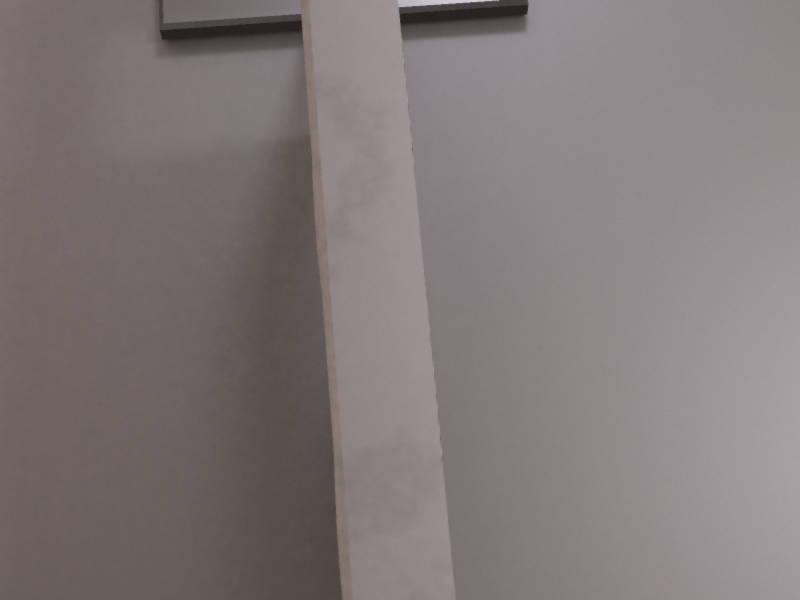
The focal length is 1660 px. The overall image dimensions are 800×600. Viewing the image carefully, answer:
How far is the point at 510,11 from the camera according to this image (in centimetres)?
72.6

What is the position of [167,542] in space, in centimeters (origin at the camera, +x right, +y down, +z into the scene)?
(-9.0, 9.4, 64.2)

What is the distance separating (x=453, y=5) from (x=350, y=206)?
0.793 feet

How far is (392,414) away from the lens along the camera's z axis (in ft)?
1.567

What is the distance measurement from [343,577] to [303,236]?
0.706 ft

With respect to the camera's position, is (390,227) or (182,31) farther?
(182,31)

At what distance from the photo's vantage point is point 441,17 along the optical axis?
72.6 cm

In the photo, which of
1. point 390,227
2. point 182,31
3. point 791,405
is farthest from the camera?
point 182,31

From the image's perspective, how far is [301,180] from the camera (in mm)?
701

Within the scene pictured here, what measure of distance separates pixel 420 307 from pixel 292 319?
0.630ft

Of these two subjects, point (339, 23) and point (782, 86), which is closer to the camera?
point (339, 23)

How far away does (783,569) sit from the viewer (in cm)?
63.9

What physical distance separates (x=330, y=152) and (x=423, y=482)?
10.8cm

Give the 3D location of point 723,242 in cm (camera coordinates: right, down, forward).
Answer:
(13.5, -2.4, 69.1)

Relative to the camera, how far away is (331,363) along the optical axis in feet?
1.707

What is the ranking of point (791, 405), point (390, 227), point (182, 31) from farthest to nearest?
point (182, 31) → point (791, 405) → point (390, 227)

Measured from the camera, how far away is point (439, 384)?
2.188ft

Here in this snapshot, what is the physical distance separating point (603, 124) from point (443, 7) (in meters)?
0.086

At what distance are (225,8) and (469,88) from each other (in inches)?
4.37

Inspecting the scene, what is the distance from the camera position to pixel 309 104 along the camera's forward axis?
0.577 metres

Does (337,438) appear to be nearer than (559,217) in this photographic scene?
Yes

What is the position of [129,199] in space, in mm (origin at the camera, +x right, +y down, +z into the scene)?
(-113, -42, 697)

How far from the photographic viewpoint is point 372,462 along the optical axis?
473 millimetres
